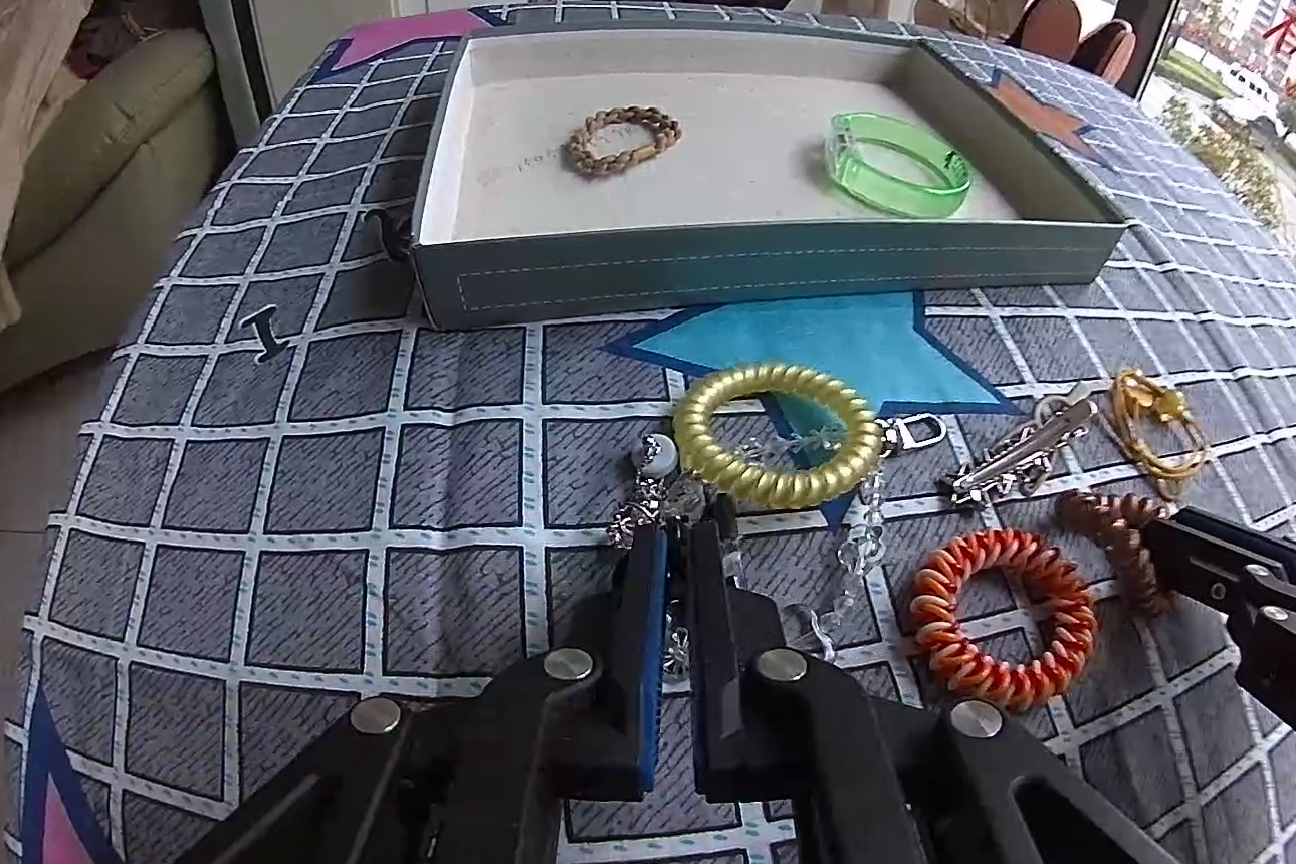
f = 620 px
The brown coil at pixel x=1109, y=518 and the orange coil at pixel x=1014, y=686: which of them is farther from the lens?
brown coil
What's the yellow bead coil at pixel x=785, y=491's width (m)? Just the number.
0.056
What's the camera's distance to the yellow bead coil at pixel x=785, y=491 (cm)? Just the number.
15.2
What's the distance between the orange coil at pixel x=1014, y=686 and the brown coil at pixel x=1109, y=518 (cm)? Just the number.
6.6
